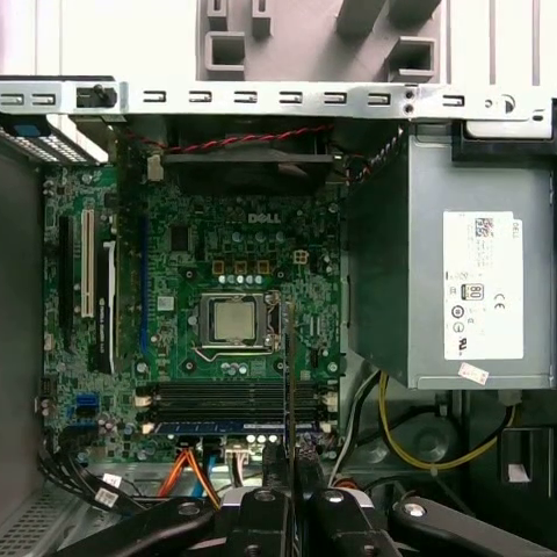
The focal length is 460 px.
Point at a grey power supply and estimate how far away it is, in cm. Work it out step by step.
Position in the image: (472, 279)
Endpoints: (453, 146), (453, 388)
Span in pixels = 388 − 146 = 242 px
Actual span ≈ 12.6 cm
Depth = focal length × actual span ÷ span in pixels = 460 × 12.6 ÷ 242 = 24.0 cm
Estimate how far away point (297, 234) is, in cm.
38.1
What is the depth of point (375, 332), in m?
0.306
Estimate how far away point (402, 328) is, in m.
0.250
